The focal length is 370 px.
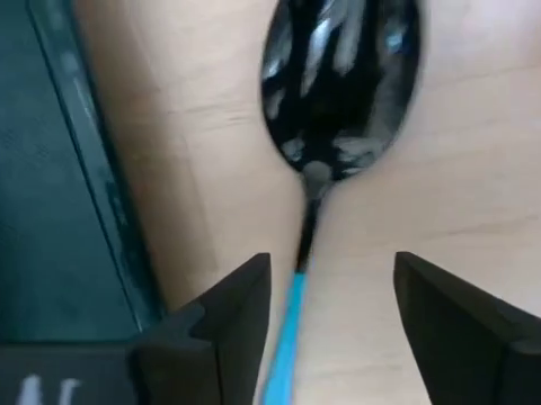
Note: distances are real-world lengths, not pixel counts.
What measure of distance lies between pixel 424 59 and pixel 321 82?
31mm

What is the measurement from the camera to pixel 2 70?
11.5 centimetres

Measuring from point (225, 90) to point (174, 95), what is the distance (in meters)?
0.017

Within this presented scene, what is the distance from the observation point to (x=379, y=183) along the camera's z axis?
0.114 m

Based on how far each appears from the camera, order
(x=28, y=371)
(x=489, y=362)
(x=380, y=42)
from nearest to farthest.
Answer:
1. (x=28, y=371)
2. (x=489, y=362)
3. (x=380, y=42)

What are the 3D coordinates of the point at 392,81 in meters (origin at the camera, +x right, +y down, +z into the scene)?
(0.034, -0.034, 0.100)

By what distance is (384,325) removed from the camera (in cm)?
12.8

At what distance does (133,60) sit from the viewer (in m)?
0.115

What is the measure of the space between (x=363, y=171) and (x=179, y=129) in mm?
60

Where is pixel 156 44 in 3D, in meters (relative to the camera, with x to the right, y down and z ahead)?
(-0.034, -0.048, 0.112)

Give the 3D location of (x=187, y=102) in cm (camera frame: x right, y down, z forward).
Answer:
(-2.6, -3.1, 11.6)

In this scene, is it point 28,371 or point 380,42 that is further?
point 380,42

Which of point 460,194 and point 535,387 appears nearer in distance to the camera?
point 535,387

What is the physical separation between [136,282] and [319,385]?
7.9 cm

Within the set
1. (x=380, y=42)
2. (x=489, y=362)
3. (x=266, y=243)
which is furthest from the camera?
(x=266, y=243)

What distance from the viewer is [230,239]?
0.127 metres

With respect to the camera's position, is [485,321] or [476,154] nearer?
[485,321]

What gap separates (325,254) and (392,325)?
3.7 centimetres

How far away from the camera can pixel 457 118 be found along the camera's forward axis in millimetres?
104

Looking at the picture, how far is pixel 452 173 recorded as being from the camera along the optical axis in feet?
0.358

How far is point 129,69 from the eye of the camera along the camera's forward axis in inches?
4.55

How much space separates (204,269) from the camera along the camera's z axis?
0.132 metres

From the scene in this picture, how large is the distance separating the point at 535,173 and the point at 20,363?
0.419 ft
